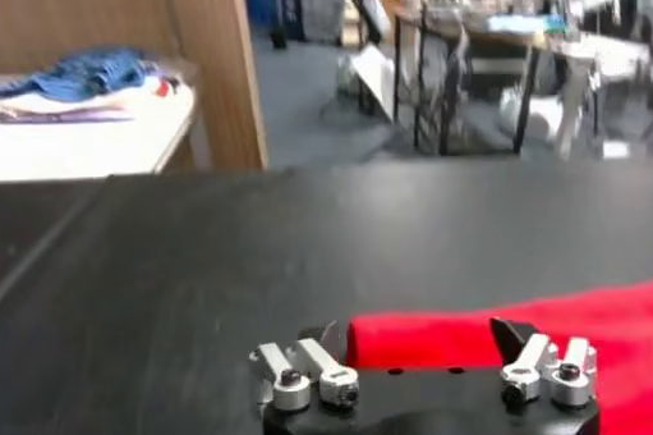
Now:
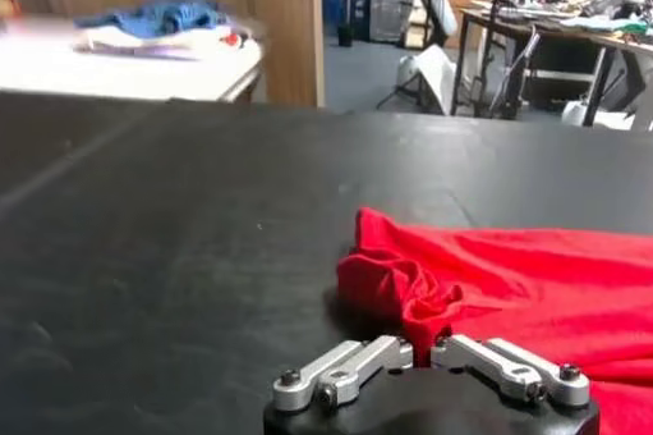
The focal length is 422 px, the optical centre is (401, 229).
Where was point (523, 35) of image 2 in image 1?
[453, 38]
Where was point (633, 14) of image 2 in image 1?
[553, 8]
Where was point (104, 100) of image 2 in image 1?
[40, 187]
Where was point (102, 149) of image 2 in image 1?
[50, 251]
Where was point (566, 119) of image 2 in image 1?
[504, 112]
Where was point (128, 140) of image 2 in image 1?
[75, 236]
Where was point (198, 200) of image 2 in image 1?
[156, 301]
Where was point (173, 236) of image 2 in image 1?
[138, 346]
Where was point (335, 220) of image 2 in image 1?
[286, 305]
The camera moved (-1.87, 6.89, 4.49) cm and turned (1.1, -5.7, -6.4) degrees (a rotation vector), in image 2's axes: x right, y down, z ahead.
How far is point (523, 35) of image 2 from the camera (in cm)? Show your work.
Match in image 1: (453, 38)
Lens distortion: small
Without the rotation = (453, 38) rotated by (-1.1, 5.7, 6.4) degrees = (517, 53)
Parallax in y = 53 − 35 = 18 px
Pixels from centre = 53 − 229 = -176 px
Depth = (focal length × move down − pixels from centre × move ahead) ÷ parallax = (422 × 6.89 − (-176) × 4.49) ÷ 18 = (2907.58 − (-790.24)) ÷ 18 = 3697.82 ÷ 18 = 205.4 cm
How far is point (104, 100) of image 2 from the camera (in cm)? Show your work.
Match in image 1: (40, 187)
Lens distortion: small
Without the rotation = (40, 187) rotated by (-1.1, 5.7, 6.4) degrees = (114, 163)
Parallax in y = 163 − 100 = 63 px
Pixels from centre = 163 − 229 = -66 px
Depth = (focal length × move down − pixels from centre × move ahead) ÷ parallax = (422 × 6.89 − (-66) × 4.49) ÷ 63 = (2907.58 − (-296.34)) ÷ 63 = 3203.92 ÷ 63 = 50.9 cm
